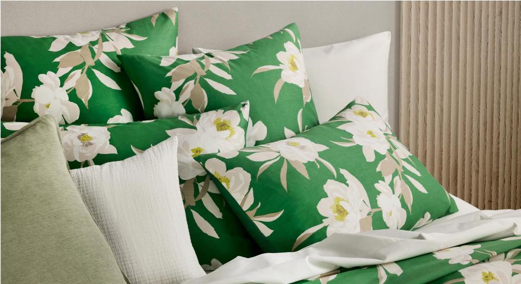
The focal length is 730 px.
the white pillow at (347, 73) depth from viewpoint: 290 cm
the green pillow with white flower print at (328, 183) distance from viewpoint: 212 cm
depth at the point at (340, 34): 323 cm
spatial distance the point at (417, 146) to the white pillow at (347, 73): 75 cm
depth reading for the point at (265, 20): 305 cm
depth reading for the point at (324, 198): 209 cm
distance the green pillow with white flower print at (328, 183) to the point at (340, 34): 127 cm
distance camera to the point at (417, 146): 346 cm
